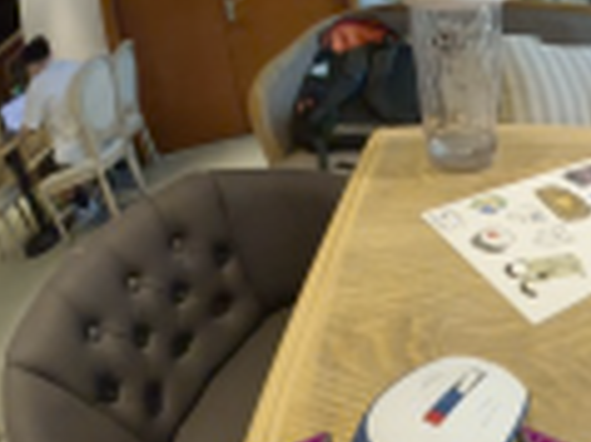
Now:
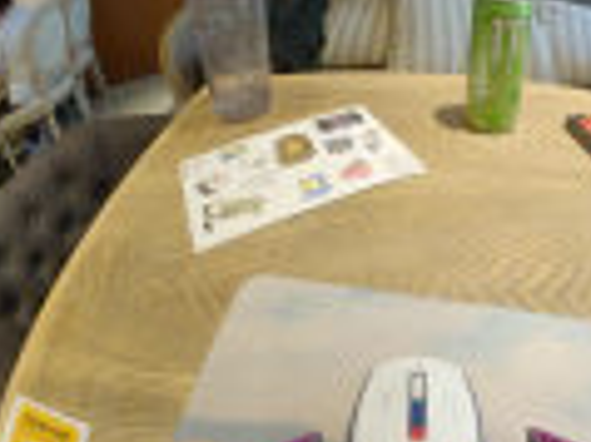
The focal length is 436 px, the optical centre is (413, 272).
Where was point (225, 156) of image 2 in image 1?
[484, 208]
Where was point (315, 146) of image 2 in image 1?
[586, 201]
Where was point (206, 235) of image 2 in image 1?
[532, 302]
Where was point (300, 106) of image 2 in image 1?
[526, 158]
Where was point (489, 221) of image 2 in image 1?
out of view
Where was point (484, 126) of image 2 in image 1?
out of view
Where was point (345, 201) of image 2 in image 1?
out of view
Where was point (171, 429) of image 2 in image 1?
out of view
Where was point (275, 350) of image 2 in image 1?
out of view
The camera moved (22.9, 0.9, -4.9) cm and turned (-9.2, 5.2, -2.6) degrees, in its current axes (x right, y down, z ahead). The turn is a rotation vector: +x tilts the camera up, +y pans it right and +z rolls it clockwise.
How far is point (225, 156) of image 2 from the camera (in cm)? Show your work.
Same point in image 1: (484, 208)
Lens distortion: too large to triangulate
Estimated depth ≈ 41.8 cm
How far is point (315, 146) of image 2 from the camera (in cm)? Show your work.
Same point in image 1: (586, 201)
Lens distortion: too large to triangulate
Estimated depth ≈ 42.5 cm
